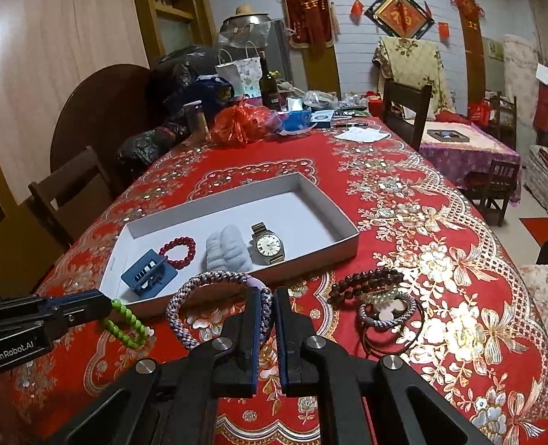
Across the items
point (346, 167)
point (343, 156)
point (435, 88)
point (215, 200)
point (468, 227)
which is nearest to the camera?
point (468, 227)

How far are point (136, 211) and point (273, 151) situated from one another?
0.401 meters

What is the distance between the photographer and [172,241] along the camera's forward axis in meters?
0.372

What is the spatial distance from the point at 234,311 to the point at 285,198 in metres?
0.241

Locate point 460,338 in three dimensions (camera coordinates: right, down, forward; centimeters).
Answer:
(18.7, 11.1, 17.2)

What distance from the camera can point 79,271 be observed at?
14.28 inches

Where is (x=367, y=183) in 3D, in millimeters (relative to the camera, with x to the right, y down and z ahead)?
(180, -76, 449)

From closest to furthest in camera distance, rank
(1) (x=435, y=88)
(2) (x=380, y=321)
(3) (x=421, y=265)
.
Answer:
(2) (x=380, y=321) → (3) (x=421, y=265) → (1) (x=435, y=88)

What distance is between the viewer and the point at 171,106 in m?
0.911

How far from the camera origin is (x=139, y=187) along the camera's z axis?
665 mm

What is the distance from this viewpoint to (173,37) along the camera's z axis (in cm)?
171.7

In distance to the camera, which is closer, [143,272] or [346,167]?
[143,272]

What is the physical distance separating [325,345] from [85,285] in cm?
42.9

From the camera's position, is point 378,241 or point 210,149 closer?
point 378,241

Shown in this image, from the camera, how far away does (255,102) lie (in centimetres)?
100.8

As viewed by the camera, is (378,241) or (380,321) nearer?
(380,321)

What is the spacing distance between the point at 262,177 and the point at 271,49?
69.54 inches

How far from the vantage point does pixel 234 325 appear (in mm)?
90

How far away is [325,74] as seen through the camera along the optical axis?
7.908ft

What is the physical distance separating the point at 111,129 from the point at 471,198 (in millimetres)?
2554

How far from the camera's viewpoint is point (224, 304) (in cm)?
26.7

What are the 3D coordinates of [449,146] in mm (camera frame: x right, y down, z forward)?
(1283, -562, 1412)

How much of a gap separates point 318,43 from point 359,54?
1.584 ft
